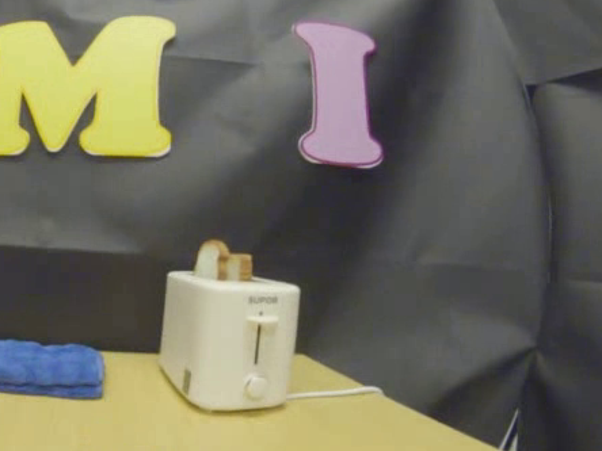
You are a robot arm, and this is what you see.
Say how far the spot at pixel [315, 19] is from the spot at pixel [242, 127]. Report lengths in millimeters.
311
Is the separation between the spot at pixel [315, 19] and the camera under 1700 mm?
yes
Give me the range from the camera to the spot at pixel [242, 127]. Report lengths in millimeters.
707
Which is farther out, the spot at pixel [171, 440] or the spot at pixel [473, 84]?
spot at pixel [473, 84]
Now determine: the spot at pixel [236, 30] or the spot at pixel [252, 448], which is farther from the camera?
spot at pixel [236, 30]
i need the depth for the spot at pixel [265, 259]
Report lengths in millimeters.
715
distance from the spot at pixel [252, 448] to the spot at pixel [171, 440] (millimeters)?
81
